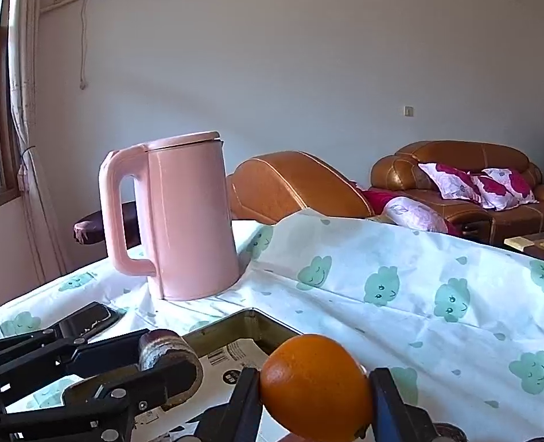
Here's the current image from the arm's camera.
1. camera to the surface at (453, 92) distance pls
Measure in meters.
2.881
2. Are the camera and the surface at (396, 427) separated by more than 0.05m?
Yes.
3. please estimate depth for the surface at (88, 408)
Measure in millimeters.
114
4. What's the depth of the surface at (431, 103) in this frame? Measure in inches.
111.7
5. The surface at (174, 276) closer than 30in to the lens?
Yes.
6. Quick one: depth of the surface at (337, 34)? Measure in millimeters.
2496
